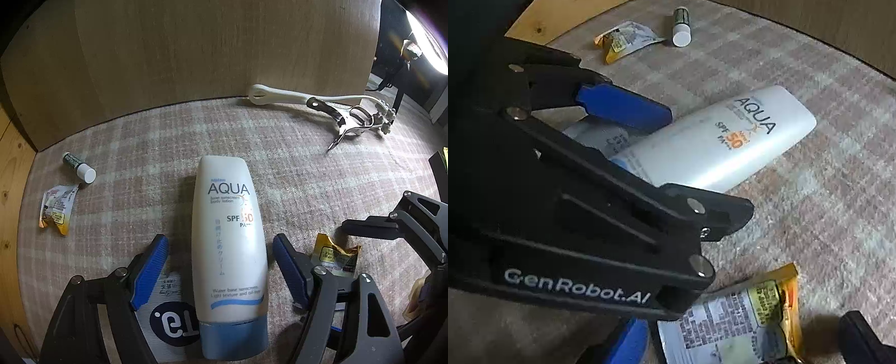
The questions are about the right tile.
please estimate depth for point [652, 313]
Don't use digits.

seven centimetres

Looking at this photo, is the creamer sachet at [746, 360] farther from the camera than point [730, 91]? True or false?

false

which one is more distant point [683, 359] or point [803, 5]

point [803, 5]

Give me the range from the camera to point [516, 319]. Don't use digits.

fourteen centimetres

